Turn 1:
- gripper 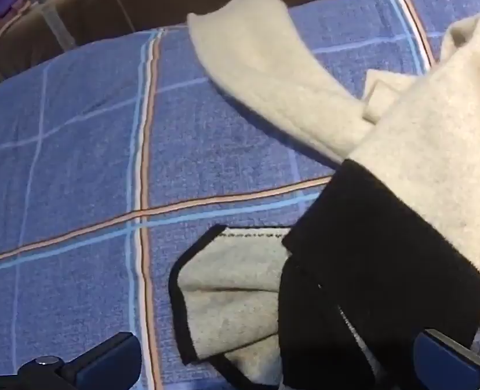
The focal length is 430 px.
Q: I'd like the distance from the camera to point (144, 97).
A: 18.6 inches
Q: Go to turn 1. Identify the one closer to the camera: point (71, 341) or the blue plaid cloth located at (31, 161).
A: point (71, 341)
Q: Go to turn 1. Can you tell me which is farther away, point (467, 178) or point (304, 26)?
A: point (304, 26)
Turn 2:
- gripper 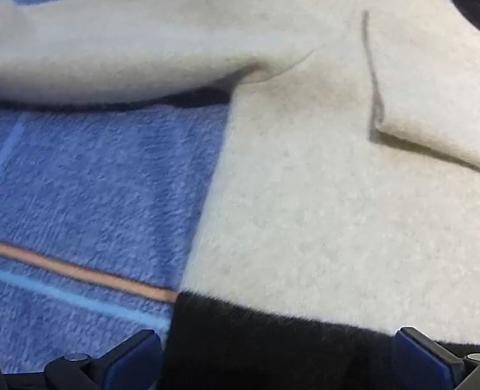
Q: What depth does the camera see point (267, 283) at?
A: 7.7 inches
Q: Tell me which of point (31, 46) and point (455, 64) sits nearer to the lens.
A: point (31, 46)
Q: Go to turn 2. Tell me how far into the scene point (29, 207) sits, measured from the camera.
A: 8.4 inches
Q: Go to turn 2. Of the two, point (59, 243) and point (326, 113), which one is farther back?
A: point (326, 113)
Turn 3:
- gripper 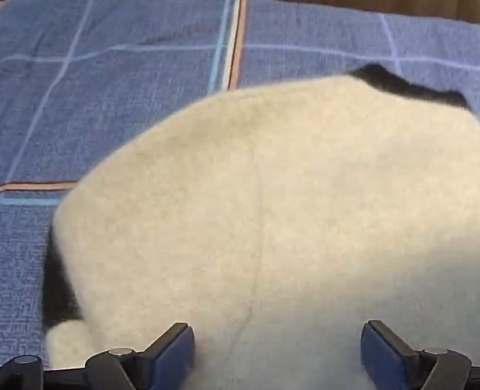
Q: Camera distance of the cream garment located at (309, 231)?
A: 7.0 inches
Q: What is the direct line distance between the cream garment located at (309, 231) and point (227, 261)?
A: 1.5 inches
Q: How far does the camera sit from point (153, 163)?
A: 7.7 inches
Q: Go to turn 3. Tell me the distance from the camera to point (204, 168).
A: 7.8 inches
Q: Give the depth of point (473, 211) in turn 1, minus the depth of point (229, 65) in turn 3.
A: -4.6 inches
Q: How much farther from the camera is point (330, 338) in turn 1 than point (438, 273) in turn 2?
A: 1.9 inches
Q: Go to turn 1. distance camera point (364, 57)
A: 16.6 inches
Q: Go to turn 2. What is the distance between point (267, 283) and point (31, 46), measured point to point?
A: 8.1 inches
